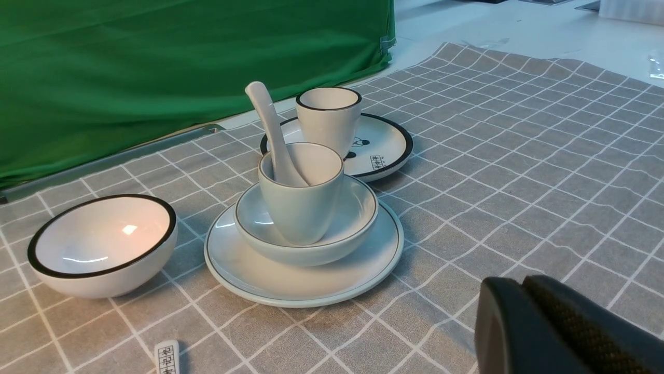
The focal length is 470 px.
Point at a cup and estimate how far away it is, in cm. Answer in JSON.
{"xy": [301, 205], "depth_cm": 38.3}
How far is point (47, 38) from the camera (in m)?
0.53
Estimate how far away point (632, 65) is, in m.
0.88
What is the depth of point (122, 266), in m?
0.35
